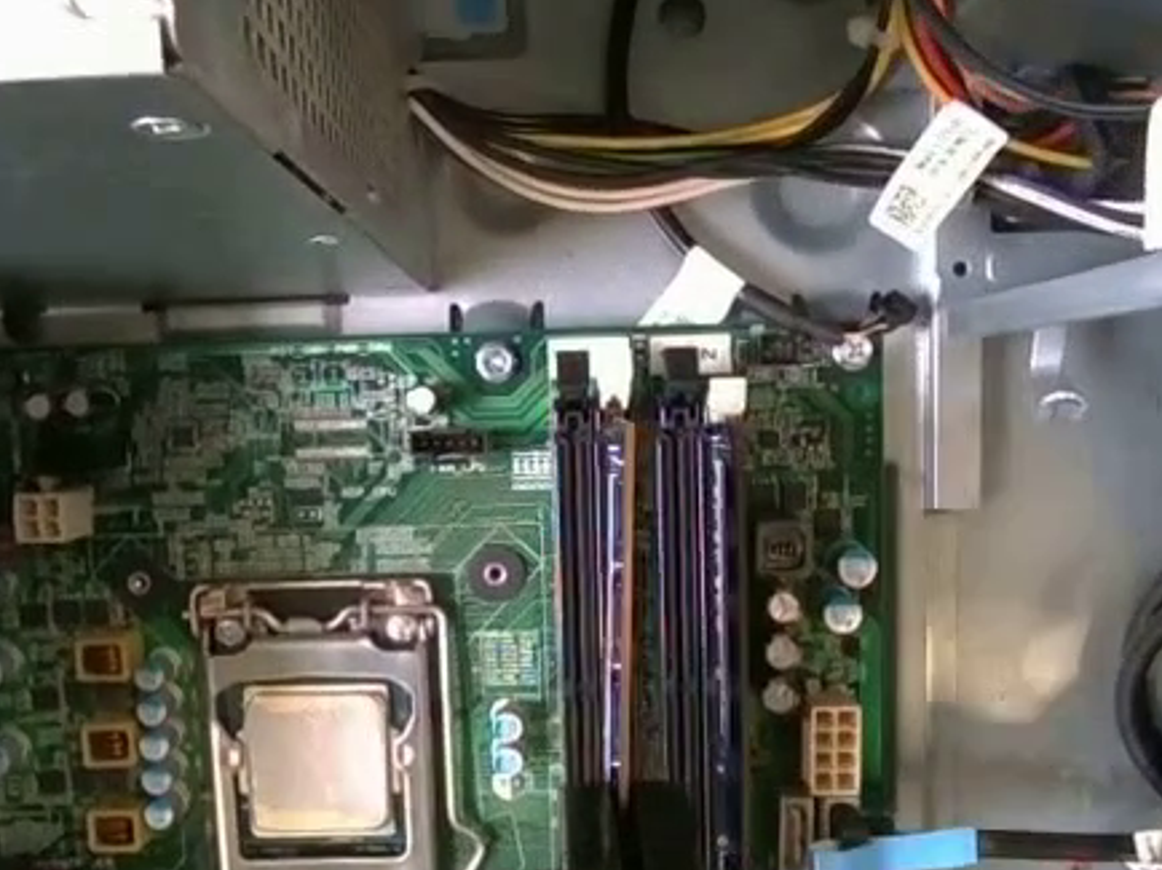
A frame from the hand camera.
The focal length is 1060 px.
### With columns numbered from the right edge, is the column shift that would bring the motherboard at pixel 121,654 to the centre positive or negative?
negative

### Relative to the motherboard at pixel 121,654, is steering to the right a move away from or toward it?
away from

